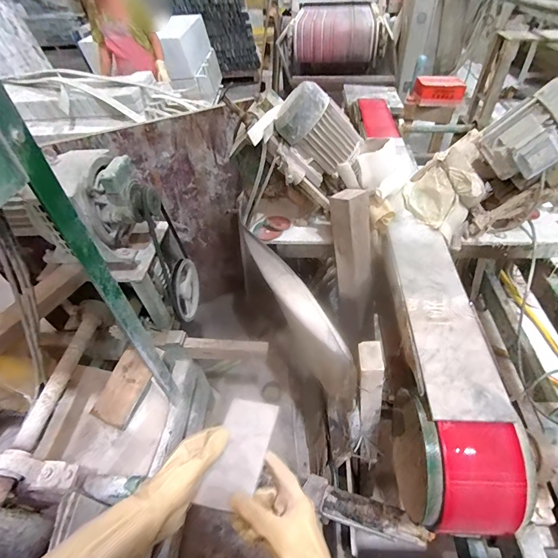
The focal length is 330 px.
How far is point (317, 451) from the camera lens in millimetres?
1170

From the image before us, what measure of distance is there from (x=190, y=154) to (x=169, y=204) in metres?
0.211

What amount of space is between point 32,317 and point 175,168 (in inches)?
27.82

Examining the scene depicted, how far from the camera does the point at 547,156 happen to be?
81.6 centimetres

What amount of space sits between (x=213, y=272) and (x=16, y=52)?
1747 millimetres

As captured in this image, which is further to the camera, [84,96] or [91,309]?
[84,96]

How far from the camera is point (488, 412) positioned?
0.578 meters

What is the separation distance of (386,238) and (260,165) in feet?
1.350

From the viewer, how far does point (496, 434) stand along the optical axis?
1.893 feet

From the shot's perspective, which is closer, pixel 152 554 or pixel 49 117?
pixel 152 554

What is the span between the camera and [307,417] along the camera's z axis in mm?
1297

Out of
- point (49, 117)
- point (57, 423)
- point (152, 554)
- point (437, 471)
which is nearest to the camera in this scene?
point (437, 471)

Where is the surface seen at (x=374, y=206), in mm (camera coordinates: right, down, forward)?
(274, -205, 948)

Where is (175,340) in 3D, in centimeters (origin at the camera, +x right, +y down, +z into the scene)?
(-32.6, 19.7, 107.5)

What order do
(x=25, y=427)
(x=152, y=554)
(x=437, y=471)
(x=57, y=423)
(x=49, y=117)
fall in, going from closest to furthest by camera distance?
(x=437, y=471), (x=25, y=427), (x=152, y=554), (x=57, y=423), (x=49, y=117)

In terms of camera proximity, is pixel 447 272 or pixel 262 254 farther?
pixel 262 254

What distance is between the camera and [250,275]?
1730mm

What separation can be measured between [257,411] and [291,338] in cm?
100.6

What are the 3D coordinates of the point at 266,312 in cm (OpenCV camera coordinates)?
(-6.4, 18.6, 180.0)

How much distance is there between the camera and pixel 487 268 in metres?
1.607

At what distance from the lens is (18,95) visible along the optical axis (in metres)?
1.522

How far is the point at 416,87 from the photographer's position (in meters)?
1.979

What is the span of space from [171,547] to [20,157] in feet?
3.344
